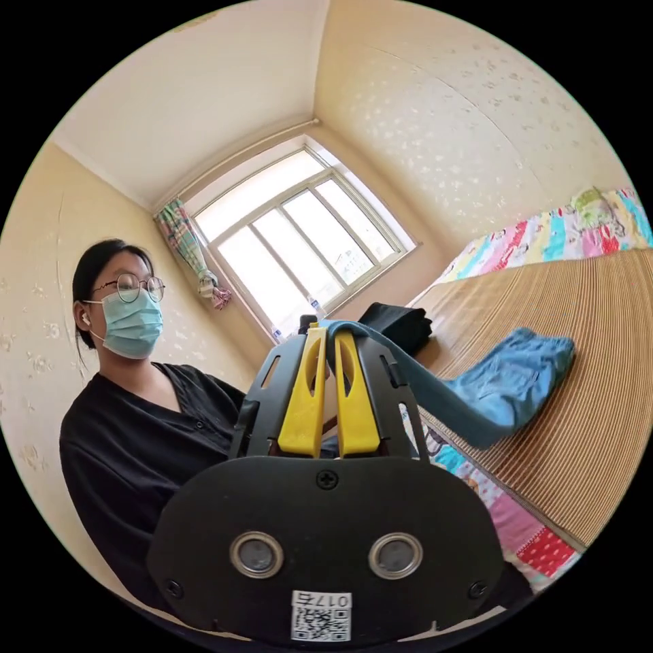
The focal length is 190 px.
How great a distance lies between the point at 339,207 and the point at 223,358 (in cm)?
234.5

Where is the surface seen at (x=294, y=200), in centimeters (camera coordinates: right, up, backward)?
(-45.2, 180.6, -218.9)

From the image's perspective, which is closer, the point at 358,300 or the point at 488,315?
the point at 488,315

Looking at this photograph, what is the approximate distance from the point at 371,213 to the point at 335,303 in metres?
1.378

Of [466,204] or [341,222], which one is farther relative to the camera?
[341,222]

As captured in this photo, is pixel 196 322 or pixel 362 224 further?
pixel 362 224

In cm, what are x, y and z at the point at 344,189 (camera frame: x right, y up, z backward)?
(24.1, 204.3, -224.0)

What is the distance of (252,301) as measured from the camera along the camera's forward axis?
2159mm

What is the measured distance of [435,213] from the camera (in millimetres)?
1825

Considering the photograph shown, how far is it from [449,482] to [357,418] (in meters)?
0.040

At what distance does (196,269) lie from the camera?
5.845ft

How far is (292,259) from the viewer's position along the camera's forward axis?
7.301 feet

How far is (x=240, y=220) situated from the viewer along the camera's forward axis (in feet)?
6.985

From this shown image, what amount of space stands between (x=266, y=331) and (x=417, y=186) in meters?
2.523

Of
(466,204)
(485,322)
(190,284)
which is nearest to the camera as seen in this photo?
(485,322)

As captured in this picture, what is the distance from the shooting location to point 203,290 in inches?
71.17

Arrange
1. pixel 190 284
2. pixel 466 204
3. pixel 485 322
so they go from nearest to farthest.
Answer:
1. pixel 485 322
2. pixel 466 204
3. pixel 190 284

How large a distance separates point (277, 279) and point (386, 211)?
165.5 cm

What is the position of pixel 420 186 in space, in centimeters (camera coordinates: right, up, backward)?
(110.2, 174.6, -168.8)

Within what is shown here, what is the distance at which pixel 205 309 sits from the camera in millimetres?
1899

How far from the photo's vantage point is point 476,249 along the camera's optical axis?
134.1 centimetres

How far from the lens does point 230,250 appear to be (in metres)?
2.146

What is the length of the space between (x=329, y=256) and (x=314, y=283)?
1.304 feet
